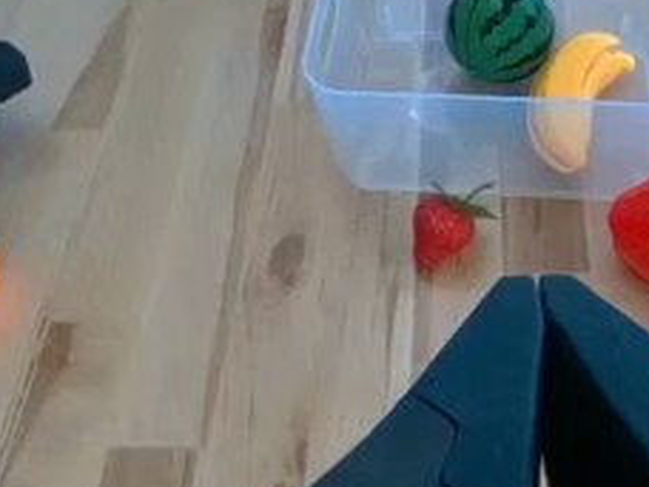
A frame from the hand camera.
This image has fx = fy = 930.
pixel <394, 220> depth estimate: 19.2in
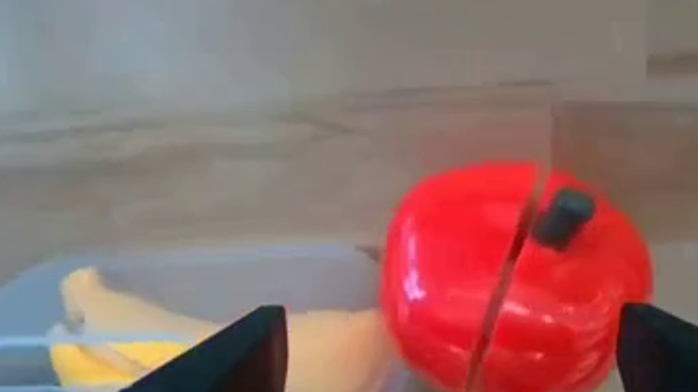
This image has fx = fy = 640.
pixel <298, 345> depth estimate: 6.8in
